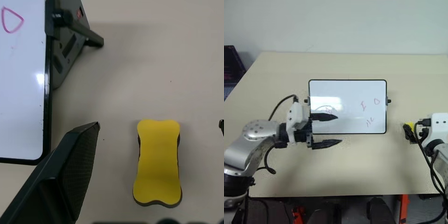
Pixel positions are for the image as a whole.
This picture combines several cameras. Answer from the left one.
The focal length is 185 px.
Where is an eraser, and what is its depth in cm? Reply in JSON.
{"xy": [158, 161], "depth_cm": 15.3}
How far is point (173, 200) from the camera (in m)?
0.137
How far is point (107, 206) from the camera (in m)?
0.144
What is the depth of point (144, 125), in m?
0.171
